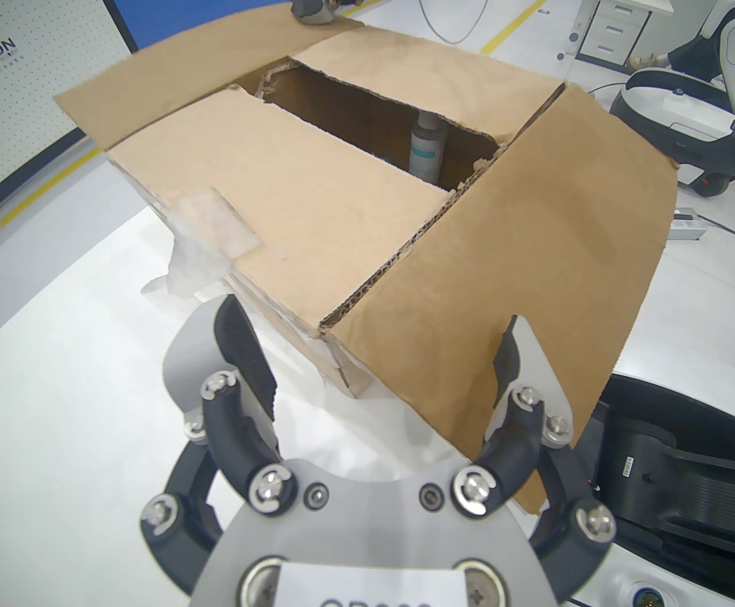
The z-distance from the camera to the white bottle located at (x=426, y=150) is 298 mm.
The distance between the camera and the point at (x=657, y=444) comes out to 466 mm.
In this photo, of the point at (x=187, y=143) and the point at (x=266, y=203), the one closer to the camera is the point at (x=266, y=203).
Seen from the camera, the point at (x=150, y=155) lies at a depth of 181 mm.
The range from the camera to the point at (x=417, y=467) is 233 mm.
